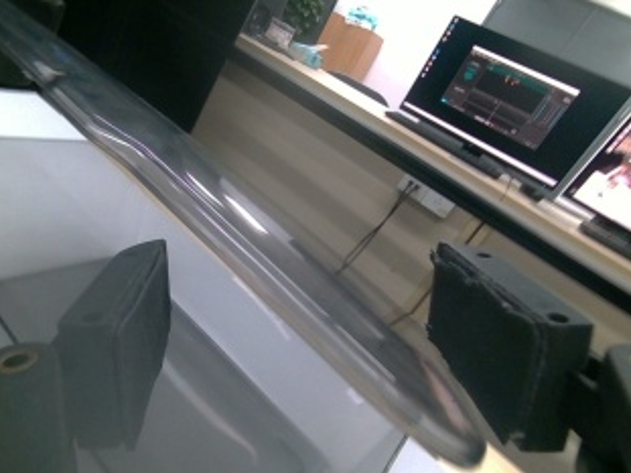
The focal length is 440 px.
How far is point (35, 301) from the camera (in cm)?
27.5
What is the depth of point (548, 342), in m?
0.065
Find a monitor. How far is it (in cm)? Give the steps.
Pixel: (522, 106)
Edge pixels: (425, 65), (596, 143)
Size in pixels = √((596 - 425)² + (143 - 65)²) = 188 px
Actual size ≈ 60.3 cm
Distance from the camera = focal length · actual size / size in pixels = 440 · 60.3 / 188 = 141.1 cm
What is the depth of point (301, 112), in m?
1.505
